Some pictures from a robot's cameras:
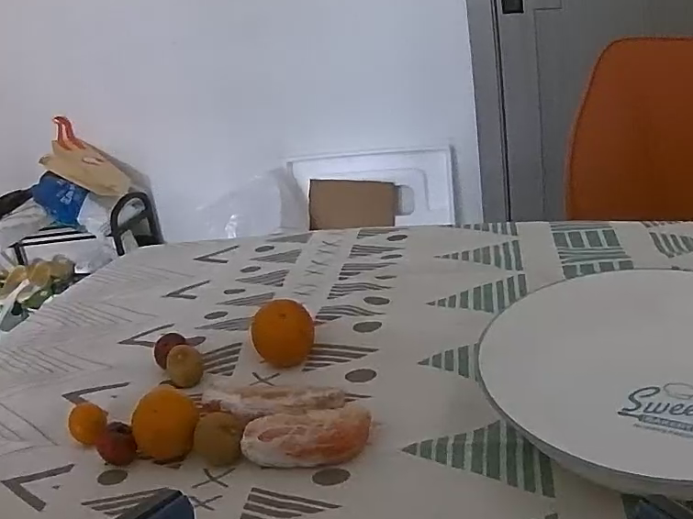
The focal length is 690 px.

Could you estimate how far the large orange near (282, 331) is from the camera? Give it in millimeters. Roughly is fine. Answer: 429 millimetres.
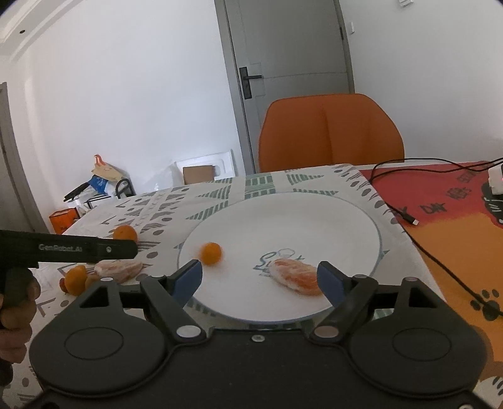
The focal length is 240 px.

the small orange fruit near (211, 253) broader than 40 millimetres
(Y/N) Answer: N.
